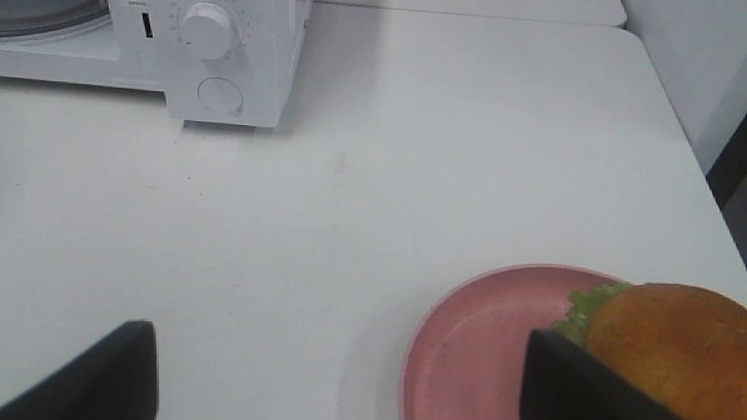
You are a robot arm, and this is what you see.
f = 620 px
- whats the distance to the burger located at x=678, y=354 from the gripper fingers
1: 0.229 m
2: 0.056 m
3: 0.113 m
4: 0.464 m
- 1: 0.229 m
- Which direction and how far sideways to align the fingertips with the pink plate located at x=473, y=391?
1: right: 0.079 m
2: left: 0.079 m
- 1: right: 0.079 m
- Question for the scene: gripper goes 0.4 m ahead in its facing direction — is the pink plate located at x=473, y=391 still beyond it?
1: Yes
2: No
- 2: No
